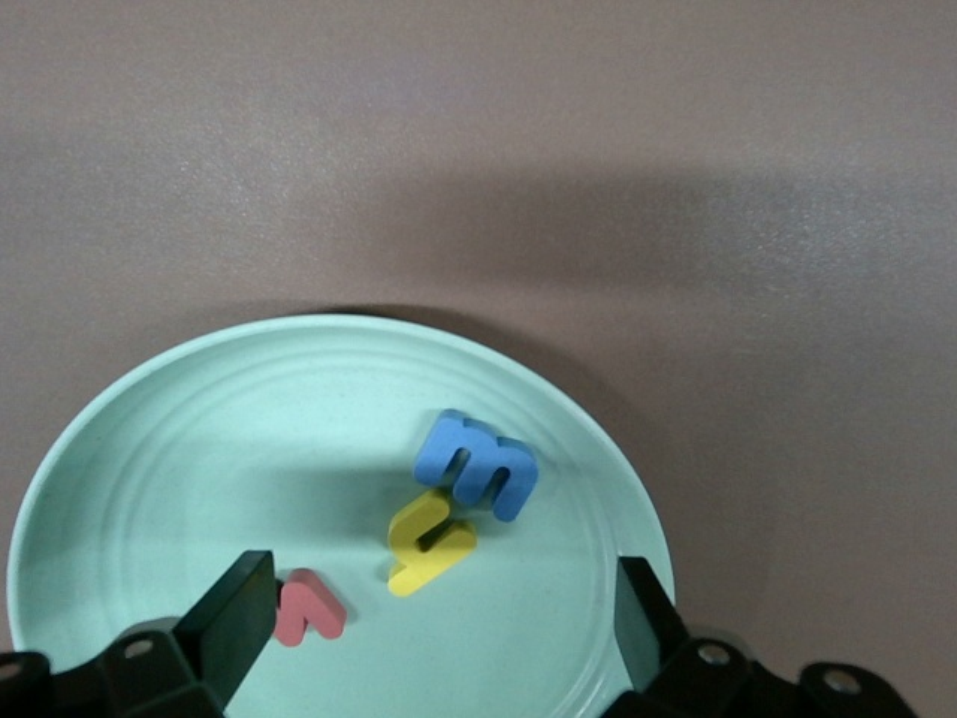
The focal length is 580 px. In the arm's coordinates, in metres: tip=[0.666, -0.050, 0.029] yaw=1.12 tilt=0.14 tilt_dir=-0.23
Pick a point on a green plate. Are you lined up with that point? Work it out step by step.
Green plate: pixel (266, 434)
Going straight down, the gripper lands at: (448, 543)
Gap right in the picture ≈ -0.056 m
Gap up in the picture ≈ 0.037 m
Picture right, in the arm's axes = (cos(yaw), sin(yaw)) = (cos(1.12), sin(1.12)) = (0.436, 0.900)
Picture up, in the arm's axes = (-sin(yaw), cos(yaw)) = (-0.900, 0.436)
Move = gap right · picture right + gap up · picture up = -0.056 · (0.436, 0.900) + 0.037 · (-0.900, 0.436) = (-0.058, -0.034) m
New position = tip + move = (0.666, -0.050) + (-0.058, -0.034) = (0.608, -0.084) m
Length of the move = √((-0.058)² + (-0.034)²) = 0.067 m
Lined up (within 0.02 m)? 0.067 ≥ 0.02, so no
